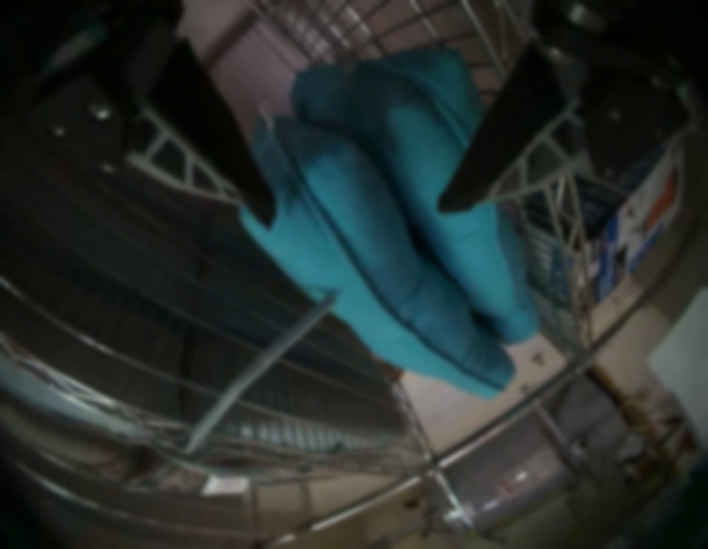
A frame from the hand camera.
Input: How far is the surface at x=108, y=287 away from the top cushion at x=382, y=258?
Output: 11.6 inches
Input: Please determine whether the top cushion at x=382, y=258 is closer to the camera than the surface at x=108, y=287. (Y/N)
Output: Y
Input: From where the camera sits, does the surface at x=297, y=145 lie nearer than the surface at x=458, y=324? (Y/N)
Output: Y
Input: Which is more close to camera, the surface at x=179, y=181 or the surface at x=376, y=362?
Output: the surface at x=179, y=181
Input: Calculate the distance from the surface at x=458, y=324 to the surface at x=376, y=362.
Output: 18.7 inches
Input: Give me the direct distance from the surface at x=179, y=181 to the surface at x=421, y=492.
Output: 113.6 inches
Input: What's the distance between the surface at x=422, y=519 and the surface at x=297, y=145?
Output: 106.5 inches
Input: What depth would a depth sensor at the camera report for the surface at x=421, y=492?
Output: 84.9 inches
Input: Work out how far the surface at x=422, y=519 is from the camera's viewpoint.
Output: 74.3 inches
